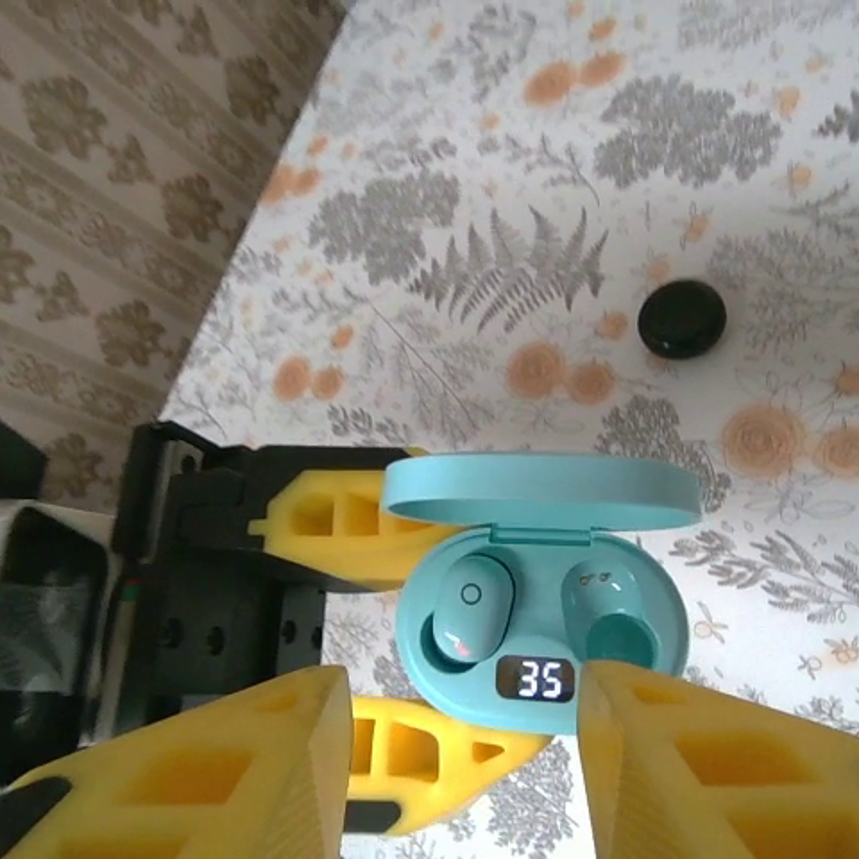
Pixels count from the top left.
Q: If two balls were rolled at equal speed straight from the camera, one to the black round disc and one to the earbud at (476, 591), which object would be hit first, the earbud at (476, 591) or the black round disc?
A: the earbud
Q: Which direction, left or right, would you tug the black round disc to get it nearer the middle of the image?
A: left
Q: To stop the earbud at (476, 591) from being pushed sideways into the black round disc, which side of the earbud at (476, 591) should a stopper go on, right or left, as the camera sees it?
A: right
Q: Trimming the image upward from its lower edge, which of the earbud at (476, 591) or the black round disc is the last to be trimmed off?
A: the black round disc
